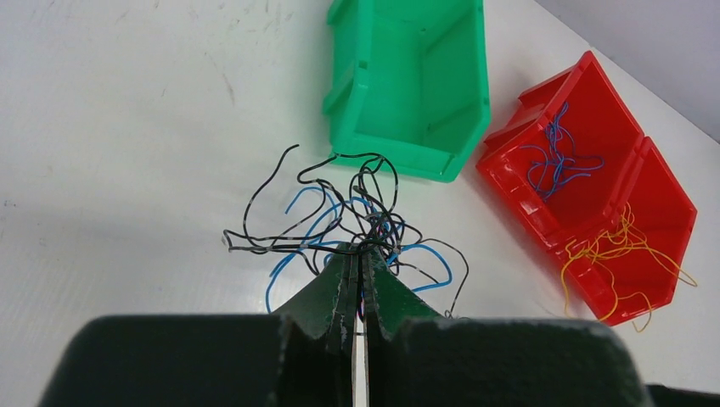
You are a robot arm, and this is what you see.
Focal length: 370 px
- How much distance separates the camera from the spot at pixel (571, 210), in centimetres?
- It's 40.3 cm away.
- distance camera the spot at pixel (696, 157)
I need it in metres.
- About 0.642 m from the camera.
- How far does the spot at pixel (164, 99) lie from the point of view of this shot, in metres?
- Maybe 0.264 m.
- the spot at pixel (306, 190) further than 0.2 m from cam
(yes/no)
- Yes
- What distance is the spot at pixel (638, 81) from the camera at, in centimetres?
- I'd say 60.5 cm.
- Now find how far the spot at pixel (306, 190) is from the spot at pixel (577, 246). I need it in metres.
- Approximately 0.279 m.
